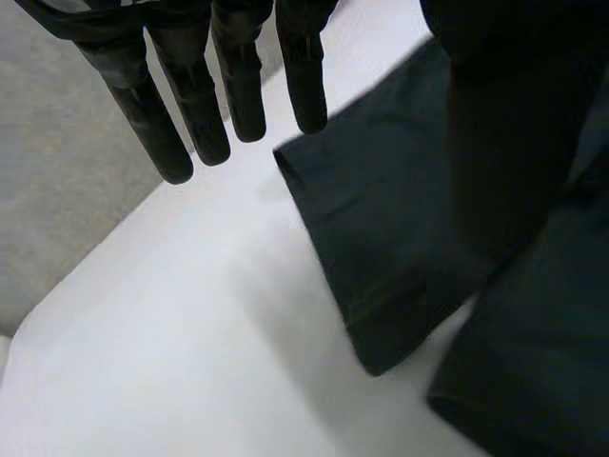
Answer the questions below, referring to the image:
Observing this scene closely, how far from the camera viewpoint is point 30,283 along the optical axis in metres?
0.549

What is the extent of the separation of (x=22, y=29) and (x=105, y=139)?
0.496 feet

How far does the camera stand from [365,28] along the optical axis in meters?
0.556

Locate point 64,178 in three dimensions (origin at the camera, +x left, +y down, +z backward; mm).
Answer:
(343, -76, -528)

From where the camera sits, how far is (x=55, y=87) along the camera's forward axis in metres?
0.488

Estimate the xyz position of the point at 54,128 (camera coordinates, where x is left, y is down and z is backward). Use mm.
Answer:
(340, -141, -502)

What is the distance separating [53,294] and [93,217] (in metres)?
0.128

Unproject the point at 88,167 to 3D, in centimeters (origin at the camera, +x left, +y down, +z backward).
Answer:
(31.4, -9.4, -53.8)

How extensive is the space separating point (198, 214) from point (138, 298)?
0.413ft

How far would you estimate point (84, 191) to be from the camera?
54.6 centimetres

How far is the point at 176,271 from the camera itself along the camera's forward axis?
44.1 centimetres

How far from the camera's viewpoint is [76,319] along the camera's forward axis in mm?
482

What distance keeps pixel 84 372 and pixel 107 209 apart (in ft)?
0.834

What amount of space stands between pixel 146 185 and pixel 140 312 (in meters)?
0.237

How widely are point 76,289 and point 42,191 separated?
14.6cm

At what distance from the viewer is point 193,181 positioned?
54.5cm

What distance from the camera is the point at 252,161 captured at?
1.614ft

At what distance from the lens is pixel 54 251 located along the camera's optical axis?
0.553 m
